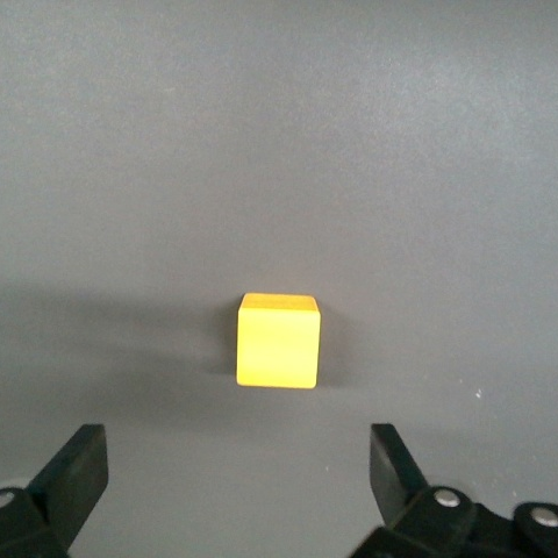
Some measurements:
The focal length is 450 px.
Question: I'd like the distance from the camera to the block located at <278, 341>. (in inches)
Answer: around 11.1 in

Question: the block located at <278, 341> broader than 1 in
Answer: yes

